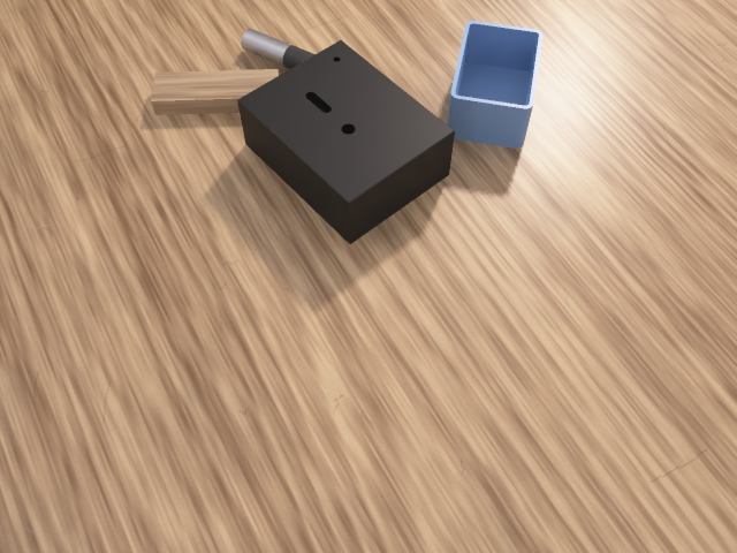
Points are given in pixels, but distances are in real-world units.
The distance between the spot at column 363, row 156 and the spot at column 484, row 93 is 4.6 inches.
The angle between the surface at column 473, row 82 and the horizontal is 0°.
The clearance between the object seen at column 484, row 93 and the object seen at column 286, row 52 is 3.5 inches.
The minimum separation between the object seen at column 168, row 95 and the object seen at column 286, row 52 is 0.4 inches.
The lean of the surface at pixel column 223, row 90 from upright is 90°.
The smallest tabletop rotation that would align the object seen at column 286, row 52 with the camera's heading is 60°.
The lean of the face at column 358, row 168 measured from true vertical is 90°.
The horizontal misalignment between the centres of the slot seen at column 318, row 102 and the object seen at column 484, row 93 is 4.3 inches.
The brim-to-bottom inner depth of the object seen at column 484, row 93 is 1.2 inches.
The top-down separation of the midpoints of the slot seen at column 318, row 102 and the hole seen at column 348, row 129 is 1.0 inches.
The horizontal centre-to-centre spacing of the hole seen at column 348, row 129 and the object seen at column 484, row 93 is 4.1 inches.
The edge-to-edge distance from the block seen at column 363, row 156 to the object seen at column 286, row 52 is 0.7 inches.
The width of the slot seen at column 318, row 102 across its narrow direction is 0.2 inches.
